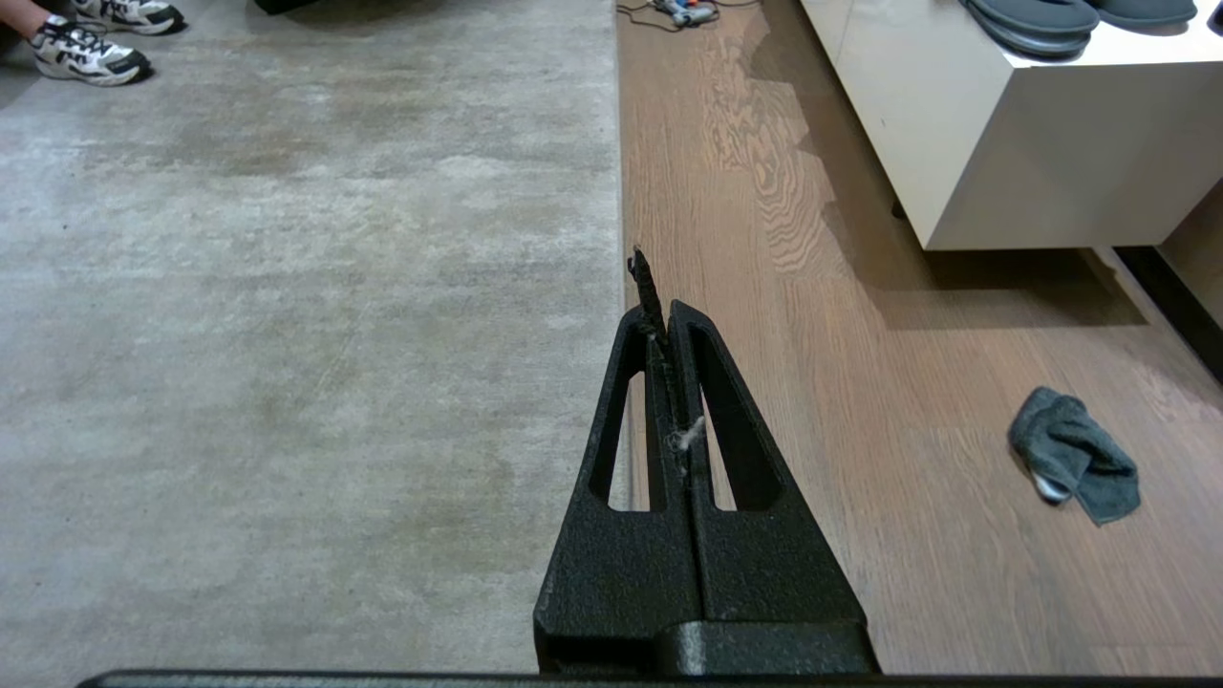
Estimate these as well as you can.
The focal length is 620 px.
The cloth lies at roughly 827mm from the camera.
The cloth is approximately 120mm in width.
